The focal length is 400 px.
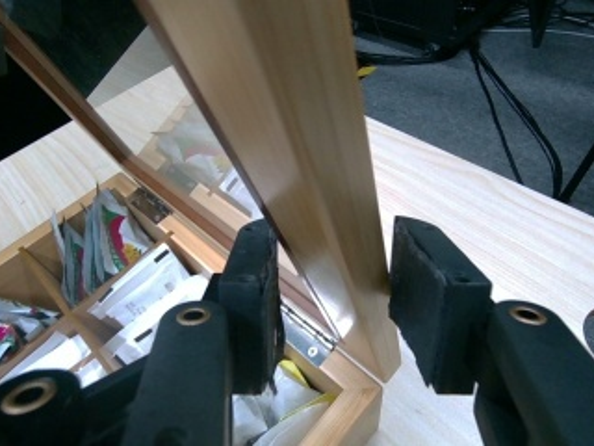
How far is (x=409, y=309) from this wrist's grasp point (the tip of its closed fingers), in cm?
3.0

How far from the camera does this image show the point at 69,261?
0.782 feet

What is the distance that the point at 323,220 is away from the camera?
72mm

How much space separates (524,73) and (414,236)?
5.482 ft

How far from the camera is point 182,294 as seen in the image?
230mm

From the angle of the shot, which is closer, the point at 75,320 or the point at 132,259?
the point at 75,320

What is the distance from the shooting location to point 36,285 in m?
0.266

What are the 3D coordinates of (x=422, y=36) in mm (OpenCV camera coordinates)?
(481, -716, 1535)

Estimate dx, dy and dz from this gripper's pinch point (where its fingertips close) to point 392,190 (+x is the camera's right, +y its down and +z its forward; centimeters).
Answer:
(7.3, -3.4, 23.4)

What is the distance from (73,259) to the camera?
0.243 metres

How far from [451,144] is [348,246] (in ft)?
4.289

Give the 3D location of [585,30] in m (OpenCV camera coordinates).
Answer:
(1.139, -0.758, 1.568)

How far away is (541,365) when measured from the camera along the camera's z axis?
57 mm

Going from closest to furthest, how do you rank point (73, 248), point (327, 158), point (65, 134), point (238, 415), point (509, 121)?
1. point (327, 158)
2. point (238, 415)
3. point (73, 248)
4. point (65, 134)
5. point (509, 121)

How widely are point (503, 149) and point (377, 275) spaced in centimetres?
130.6

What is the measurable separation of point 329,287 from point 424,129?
1.341 meters

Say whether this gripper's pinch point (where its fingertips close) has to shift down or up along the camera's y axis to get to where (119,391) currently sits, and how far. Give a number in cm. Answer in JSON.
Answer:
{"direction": "down", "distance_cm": 2.0}

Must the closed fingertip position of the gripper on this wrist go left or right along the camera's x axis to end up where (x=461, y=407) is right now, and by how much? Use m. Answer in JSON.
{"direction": "right", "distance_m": 0.086}

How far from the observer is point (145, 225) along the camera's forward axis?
0.273 metres

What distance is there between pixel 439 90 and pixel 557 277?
1324 millimetres

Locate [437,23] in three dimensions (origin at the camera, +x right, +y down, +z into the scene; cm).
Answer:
(51.6, -73.5, 147.1)

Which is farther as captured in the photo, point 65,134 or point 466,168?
point 65,134

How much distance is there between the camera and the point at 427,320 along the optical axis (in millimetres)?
80

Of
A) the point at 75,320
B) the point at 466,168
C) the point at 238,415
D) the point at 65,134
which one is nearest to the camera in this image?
the point at 238,415

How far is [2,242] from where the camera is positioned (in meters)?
0.365

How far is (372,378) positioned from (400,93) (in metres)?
1.440
